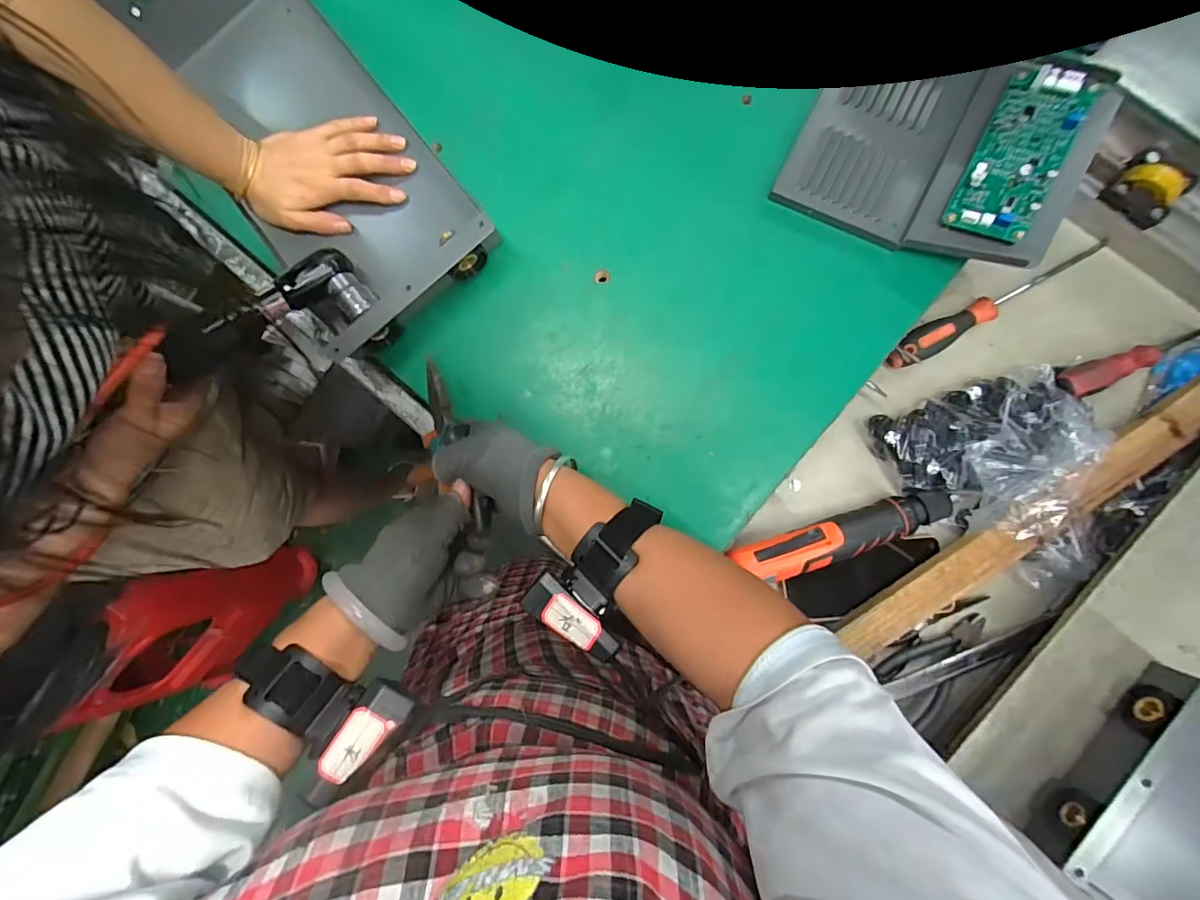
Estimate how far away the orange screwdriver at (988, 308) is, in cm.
50.7
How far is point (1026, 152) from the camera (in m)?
0.40
